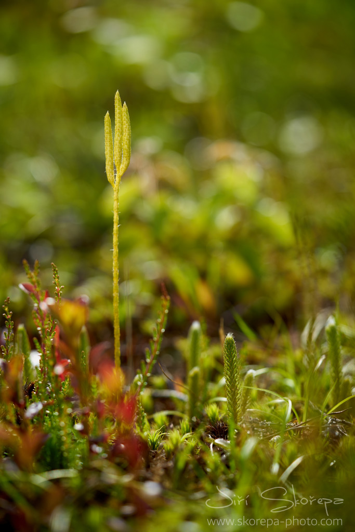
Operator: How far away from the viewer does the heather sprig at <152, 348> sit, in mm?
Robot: 266
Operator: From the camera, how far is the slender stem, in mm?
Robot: 256
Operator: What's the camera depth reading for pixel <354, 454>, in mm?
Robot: 229
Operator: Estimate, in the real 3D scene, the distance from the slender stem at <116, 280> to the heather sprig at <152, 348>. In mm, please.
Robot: 37
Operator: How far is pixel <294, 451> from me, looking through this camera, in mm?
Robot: 234
